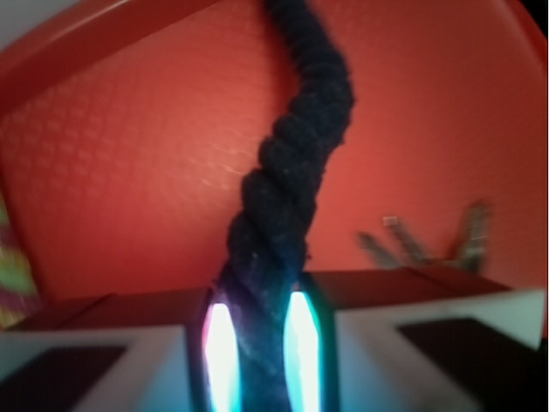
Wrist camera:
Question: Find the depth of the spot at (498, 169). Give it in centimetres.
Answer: Its depth is about 14 centimetres.

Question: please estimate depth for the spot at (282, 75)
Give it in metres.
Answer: Maybe 0.12 metres.

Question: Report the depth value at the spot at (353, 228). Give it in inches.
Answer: 5 inches.

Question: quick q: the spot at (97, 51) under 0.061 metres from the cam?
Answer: No.

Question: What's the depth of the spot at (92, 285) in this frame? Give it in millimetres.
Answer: That's 110 millimetres.

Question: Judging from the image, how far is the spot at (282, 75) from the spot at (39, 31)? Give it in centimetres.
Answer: 10 centimetres or so.

